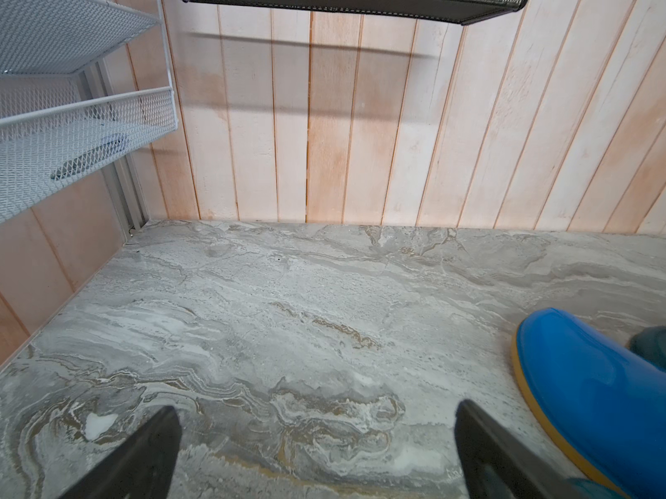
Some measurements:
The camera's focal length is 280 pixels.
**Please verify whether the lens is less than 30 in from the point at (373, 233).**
yes

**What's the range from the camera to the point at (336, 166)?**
44.4 cm

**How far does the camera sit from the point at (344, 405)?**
21.3 cm

